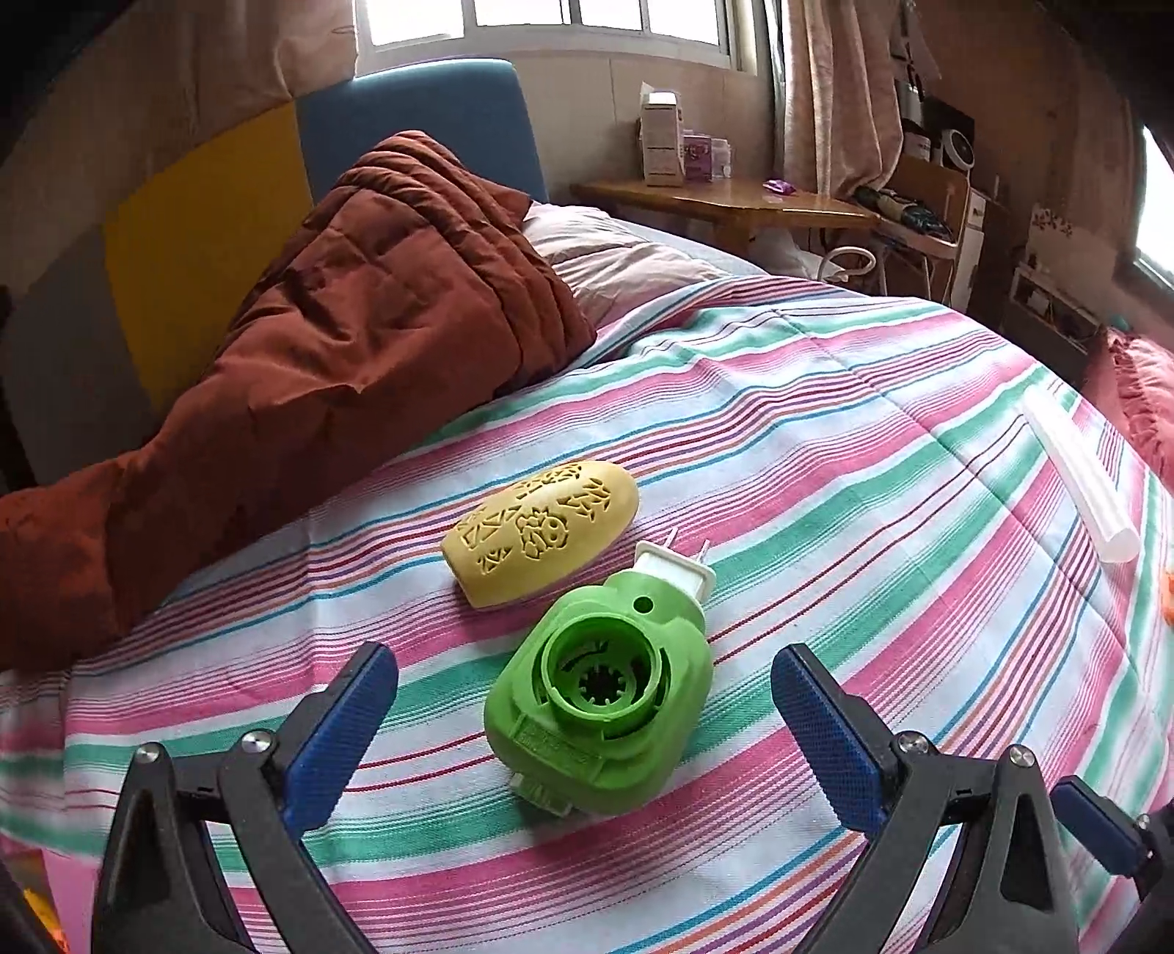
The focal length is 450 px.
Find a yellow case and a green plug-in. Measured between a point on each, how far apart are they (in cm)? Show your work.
Yellow case: pixel (543, 531), depth ≈ 14.5 cm
Green plug-in: pixel (602, 704), depth ≈ 9.6 cm
Gap in the image plane ≈ 4.1 cm
Depth gap = 14.5 - 9.6 = 4.9 cm
Straight-line distance = √(gap in the image plane² + depth gap²) = √(4.1² + 4.9²) = 6.4 cm
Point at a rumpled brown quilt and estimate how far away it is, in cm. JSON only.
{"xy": [330, 330], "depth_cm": 20.4}
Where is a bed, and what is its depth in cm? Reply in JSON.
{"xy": [843, 410], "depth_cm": 21.6}
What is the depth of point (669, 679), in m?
0.101
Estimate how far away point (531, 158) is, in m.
0.575
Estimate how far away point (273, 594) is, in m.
0.160
